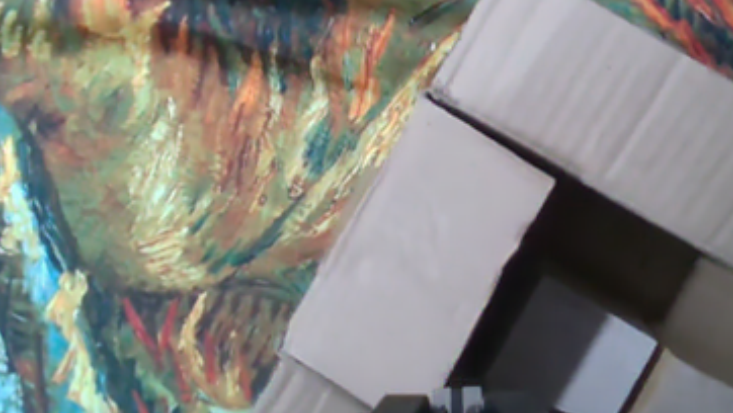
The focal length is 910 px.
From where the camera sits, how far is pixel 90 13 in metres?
0.460

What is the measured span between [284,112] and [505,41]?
0.601 ft

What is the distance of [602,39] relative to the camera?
29.9 cm

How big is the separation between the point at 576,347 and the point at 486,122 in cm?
13.4

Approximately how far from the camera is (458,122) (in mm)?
315

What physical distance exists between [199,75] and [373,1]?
0.095m

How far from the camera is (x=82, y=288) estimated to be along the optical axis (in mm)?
488

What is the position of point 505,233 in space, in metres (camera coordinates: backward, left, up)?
(-0.314, -0.048, -0.010)

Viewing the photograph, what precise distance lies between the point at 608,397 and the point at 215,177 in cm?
22.1

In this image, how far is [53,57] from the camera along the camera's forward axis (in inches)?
18.74

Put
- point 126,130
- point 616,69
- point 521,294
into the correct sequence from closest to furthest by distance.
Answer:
point 616,69, point 521,294, point 126,130

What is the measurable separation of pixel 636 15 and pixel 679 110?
159mm

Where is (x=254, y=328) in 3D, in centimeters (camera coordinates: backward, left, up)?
(-48.0, 5.6, -6.2)

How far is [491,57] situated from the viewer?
1.018 ft

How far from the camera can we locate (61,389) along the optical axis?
1.623 ft

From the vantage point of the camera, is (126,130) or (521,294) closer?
(521,294)

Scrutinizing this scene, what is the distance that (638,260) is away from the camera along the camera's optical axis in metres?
0.446

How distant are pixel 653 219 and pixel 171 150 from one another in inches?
10.19

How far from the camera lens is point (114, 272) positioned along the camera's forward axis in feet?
1.593

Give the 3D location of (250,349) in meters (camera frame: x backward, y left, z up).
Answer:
(-0.481, 0.058, -0.072)

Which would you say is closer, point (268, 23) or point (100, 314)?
point (268, 23)

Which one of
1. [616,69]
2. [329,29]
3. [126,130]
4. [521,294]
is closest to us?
[616,69]

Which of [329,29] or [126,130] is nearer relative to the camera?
[329,29]
